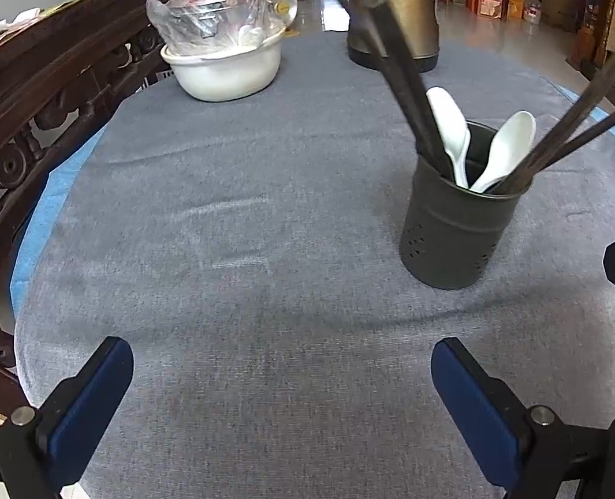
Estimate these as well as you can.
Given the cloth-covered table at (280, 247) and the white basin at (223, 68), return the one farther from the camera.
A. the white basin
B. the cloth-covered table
A. the white basin
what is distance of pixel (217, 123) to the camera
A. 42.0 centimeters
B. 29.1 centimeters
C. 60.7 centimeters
A. 42.0 centimeters
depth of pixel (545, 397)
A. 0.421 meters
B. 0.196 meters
B. 0.196 meters
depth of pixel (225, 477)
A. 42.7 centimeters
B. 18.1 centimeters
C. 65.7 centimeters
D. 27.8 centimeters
B. 18.1 centimeters
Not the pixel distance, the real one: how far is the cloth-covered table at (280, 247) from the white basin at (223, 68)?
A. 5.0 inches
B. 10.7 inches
B. 10.7 inches
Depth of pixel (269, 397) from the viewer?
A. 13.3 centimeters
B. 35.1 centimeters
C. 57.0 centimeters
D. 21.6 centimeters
D. 21.6 centimeters
